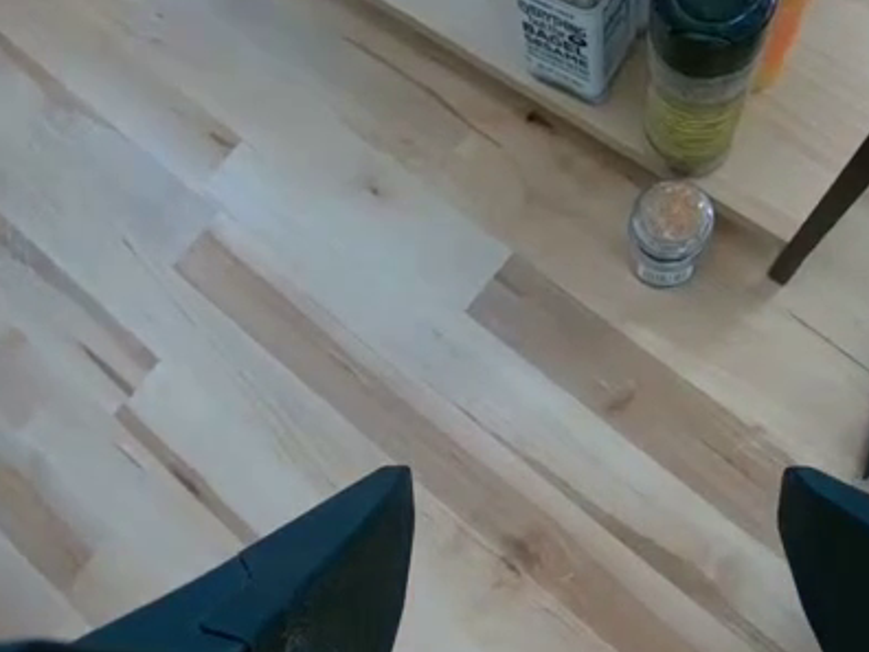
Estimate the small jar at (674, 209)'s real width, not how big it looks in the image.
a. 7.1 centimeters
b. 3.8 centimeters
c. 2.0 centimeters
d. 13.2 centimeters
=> b. 3.8 centimeters
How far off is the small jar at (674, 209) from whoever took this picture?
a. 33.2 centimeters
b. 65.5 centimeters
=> a. 33.2 centimeters
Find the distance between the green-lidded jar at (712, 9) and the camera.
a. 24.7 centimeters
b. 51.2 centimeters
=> a. 24.7 centimeters
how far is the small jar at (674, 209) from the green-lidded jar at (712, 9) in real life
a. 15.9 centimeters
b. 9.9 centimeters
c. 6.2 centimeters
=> b. 9.9 centimeters
